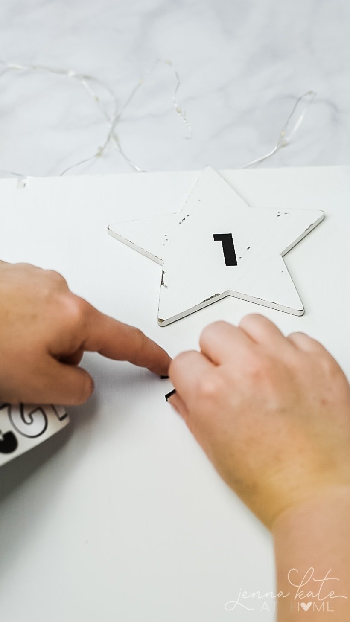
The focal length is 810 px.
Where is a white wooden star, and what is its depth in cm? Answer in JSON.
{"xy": [220, 251], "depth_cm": 64.0}
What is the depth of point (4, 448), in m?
0.520
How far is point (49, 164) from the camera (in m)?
0.826
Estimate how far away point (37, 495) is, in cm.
54.4
